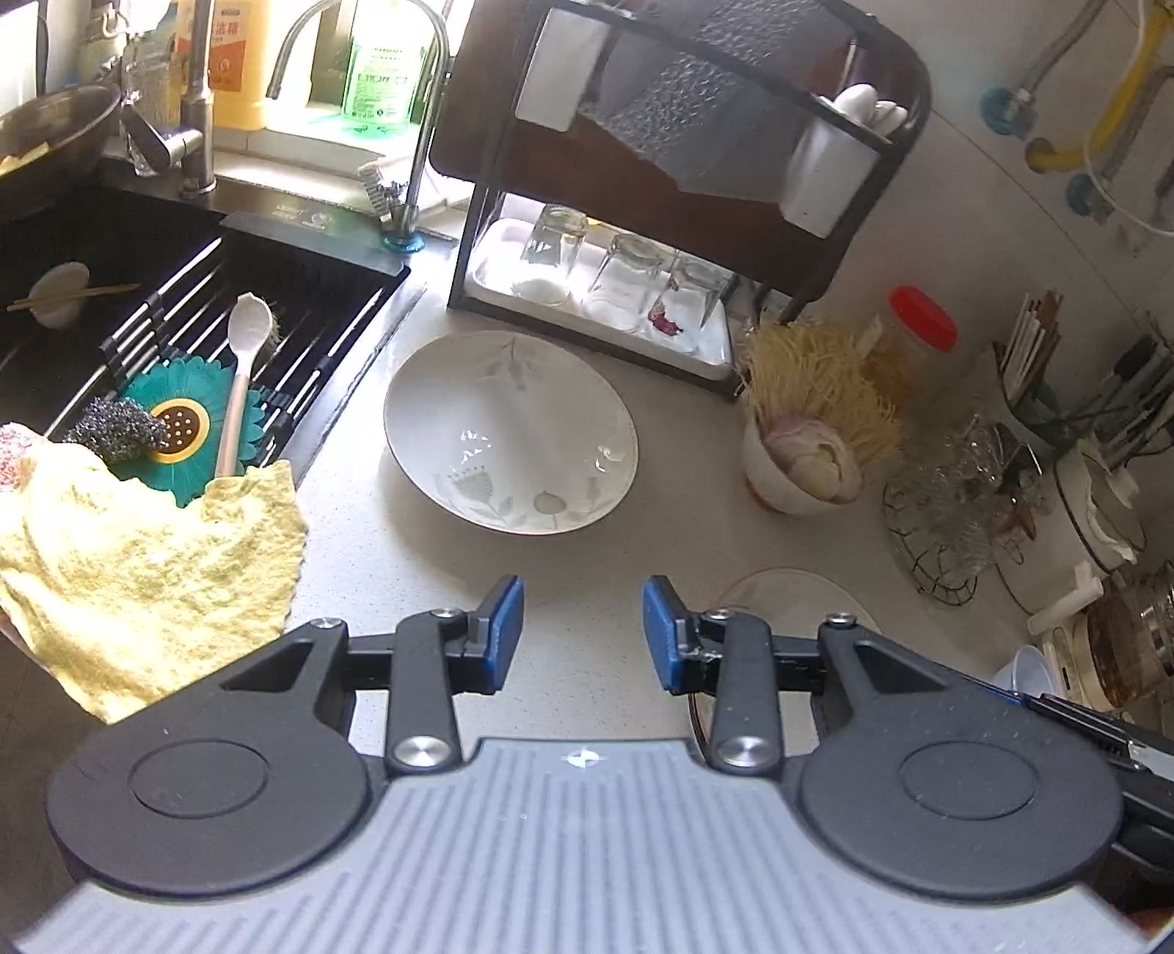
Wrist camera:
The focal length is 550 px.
**Question:** How wide should I open the fingers to get around the white ceramic bowl at (499, 425)? Measure in metres.
**Answer:** Close to 0.184 m.

**Question:** How far back from the lens is the yellow cloth at (132, 594)? Measure in metres.
**Answer:** Roughly 0.237 m.

**Question:** Calculate the distance from the white ceramic bowl at (499, 425) to the yellow cloth at (132, 594). Measure in metres.
**Answer:** 0.293 m or so.

